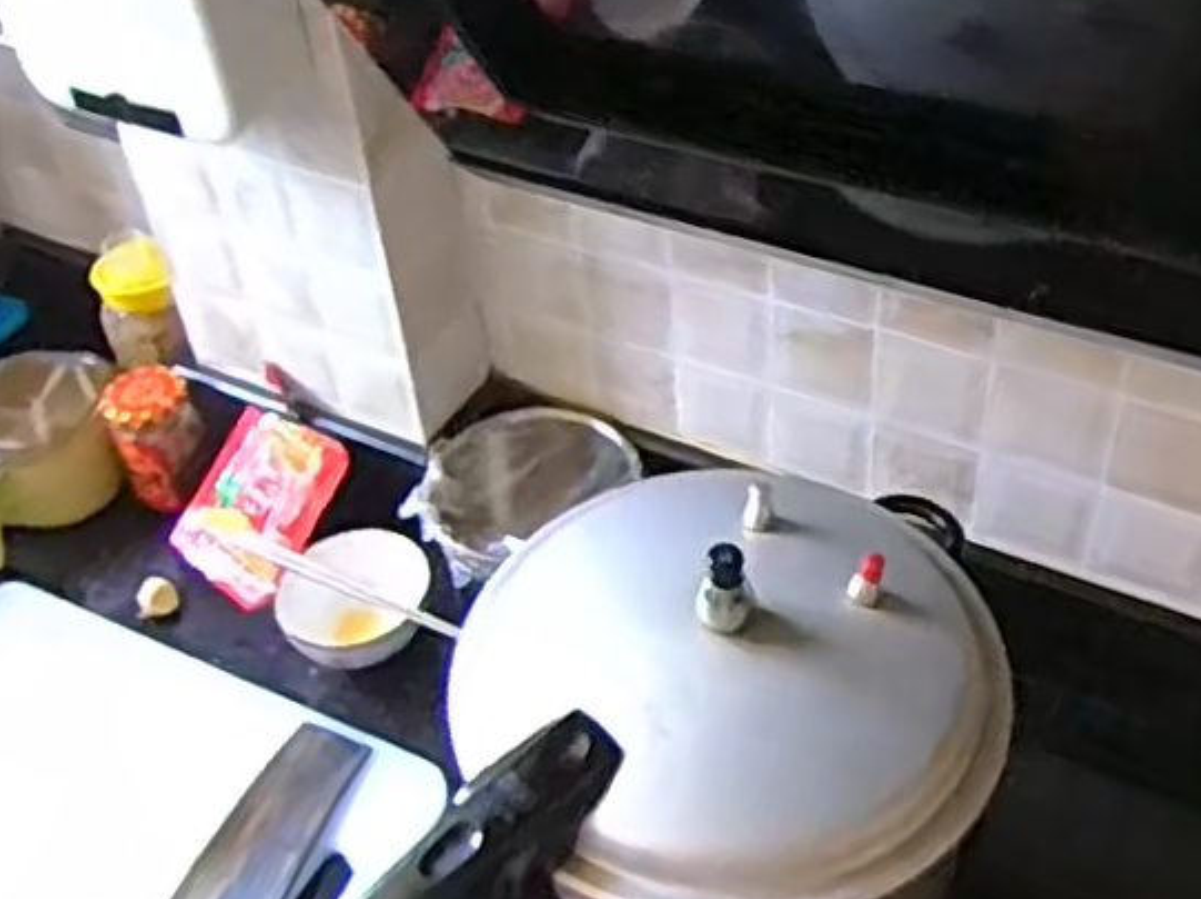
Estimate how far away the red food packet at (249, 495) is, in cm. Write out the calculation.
Edges: (308, 426), (214, 588)
Real size: about 14.6 cm
Size in the image = sqrt((308 - 214)^2 + (588 - 426)^2) = 187 px
Focal length: about 1340 px
Depth = focal length * real size / size in the image = 1340 * 14.6 / 187 = 104.6 cm
